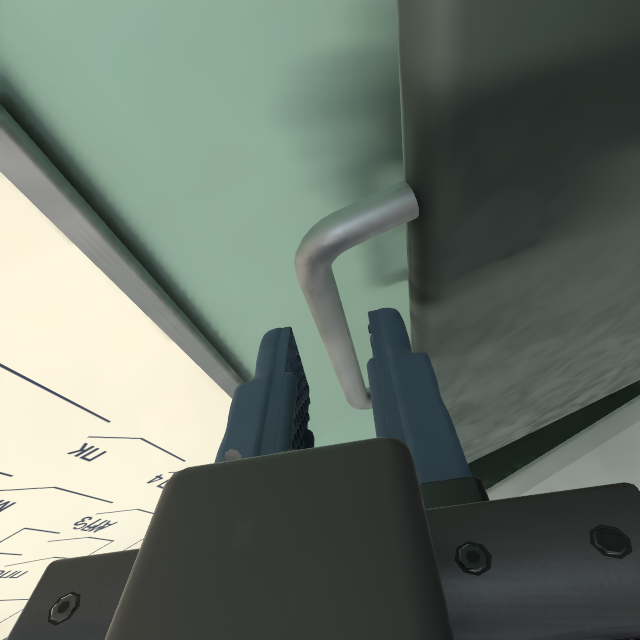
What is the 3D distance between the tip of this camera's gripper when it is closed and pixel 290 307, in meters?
0.137

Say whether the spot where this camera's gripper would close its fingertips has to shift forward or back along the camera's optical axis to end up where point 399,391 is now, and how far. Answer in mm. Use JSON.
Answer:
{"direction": "back", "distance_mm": 48}

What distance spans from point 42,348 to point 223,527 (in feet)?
0.640

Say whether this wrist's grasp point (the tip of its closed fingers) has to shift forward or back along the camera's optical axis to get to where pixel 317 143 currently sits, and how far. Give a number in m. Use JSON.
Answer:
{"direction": "forward", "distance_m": 0.049}

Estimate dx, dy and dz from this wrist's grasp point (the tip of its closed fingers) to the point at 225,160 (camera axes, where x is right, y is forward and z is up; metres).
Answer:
(-0.046, 0.033, 0.079)

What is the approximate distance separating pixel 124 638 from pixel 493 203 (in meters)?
0.138

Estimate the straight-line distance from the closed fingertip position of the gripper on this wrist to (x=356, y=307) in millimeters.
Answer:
174

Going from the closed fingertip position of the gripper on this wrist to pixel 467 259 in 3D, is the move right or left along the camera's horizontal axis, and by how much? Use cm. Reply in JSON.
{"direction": "right", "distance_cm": 4.6}

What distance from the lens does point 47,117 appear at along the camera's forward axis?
0.149 m

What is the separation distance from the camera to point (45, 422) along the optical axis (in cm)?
24.4

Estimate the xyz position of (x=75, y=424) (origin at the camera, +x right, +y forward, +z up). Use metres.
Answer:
(-0.139, 0.257, -0.060)

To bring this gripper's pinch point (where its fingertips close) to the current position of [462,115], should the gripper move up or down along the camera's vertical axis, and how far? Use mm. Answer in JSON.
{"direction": "up", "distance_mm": 60}

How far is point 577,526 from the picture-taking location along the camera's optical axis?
0.203ft

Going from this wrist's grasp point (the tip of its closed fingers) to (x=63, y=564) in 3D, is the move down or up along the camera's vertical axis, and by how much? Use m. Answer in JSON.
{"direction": "down", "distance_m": 0.030}

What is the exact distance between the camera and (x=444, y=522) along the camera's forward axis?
0.067 meters

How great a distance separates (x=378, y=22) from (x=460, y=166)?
97 mm

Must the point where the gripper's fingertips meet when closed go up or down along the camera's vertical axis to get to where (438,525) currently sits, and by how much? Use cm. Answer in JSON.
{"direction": "down", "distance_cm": 1.9}

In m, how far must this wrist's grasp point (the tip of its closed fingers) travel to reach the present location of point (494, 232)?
0.067

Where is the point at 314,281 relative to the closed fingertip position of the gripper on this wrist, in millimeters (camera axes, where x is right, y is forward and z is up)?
(-8, -16, 23)

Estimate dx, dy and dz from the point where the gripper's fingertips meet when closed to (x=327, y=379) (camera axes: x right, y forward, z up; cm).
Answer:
(0.1, 23.9, -4.1)
